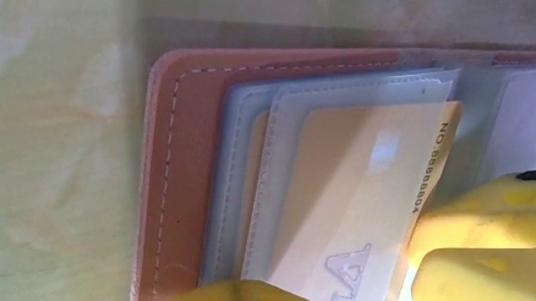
In image terms, is the orange-yellow credit card @ (355, 189) left of the end effector?
Answer: no
Given the gripper's current pointing direction, how far ahead of the fingertips is the orange-yellow credit card @ (355, 189), in meters? Round it.
Answer: approximately 0.02 metres
